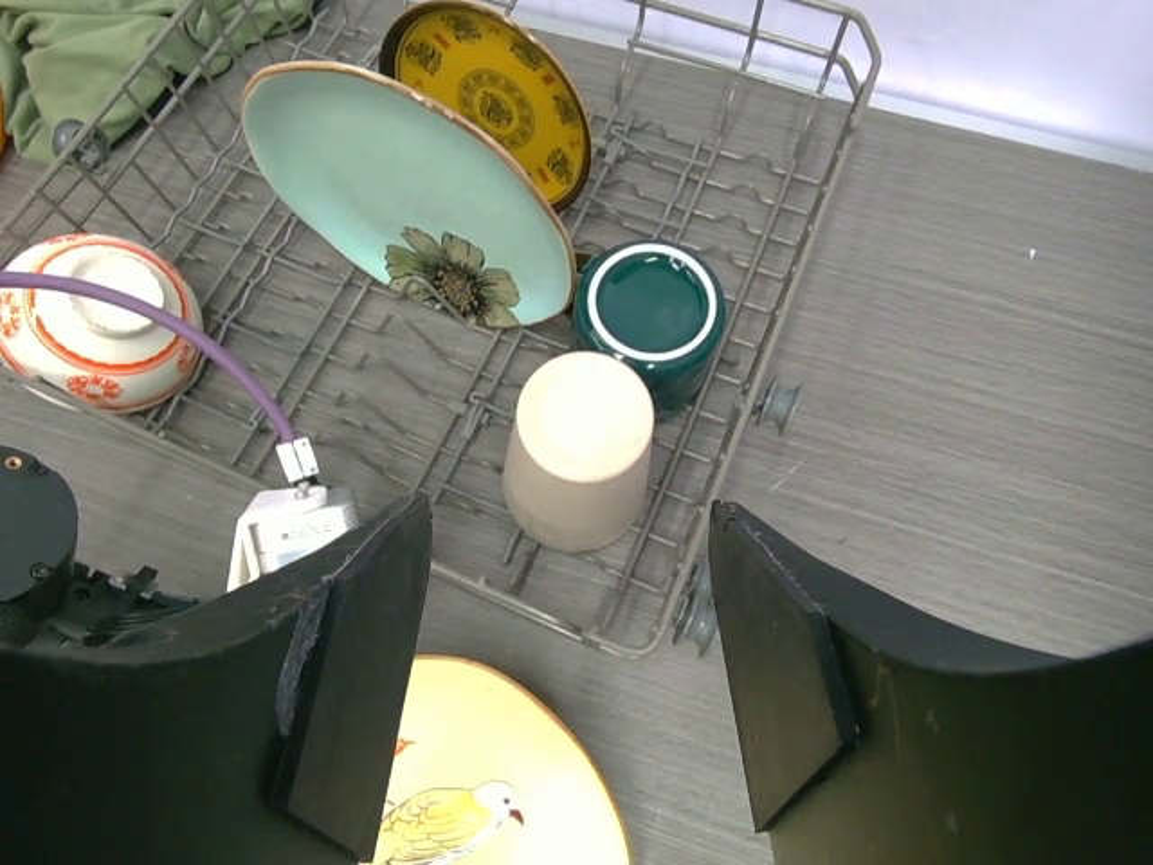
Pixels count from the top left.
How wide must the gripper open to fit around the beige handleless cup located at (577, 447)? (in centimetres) 6.3 centimetres
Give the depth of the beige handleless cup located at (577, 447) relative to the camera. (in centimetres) 30.5 centimetres
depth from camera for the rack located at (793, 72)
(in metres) 0.550 metres
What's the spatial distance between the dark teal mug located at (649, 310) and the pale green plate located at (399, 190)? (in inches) 6.3 inches
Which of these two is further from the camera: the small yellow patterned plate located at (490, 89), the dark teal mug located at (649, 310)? the small yellow patterned plate
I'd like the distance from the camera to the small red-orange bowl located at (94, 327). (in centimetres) 38.8 centimetres
